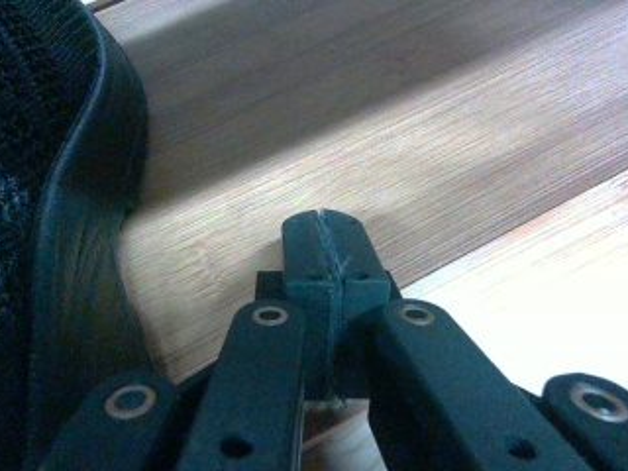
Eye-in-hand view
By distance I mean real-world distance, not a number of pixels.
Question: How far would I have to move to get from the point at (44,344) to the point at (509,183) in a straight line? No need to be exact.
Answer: Looks like 124 millimetres.

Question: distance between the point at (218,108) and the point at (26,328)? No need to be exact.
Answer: 100 millimetres

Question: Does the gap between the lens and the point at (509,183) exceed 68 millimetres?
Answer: yes

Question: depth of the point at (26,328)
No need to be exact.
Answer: Somewhere near 81 millimetres.

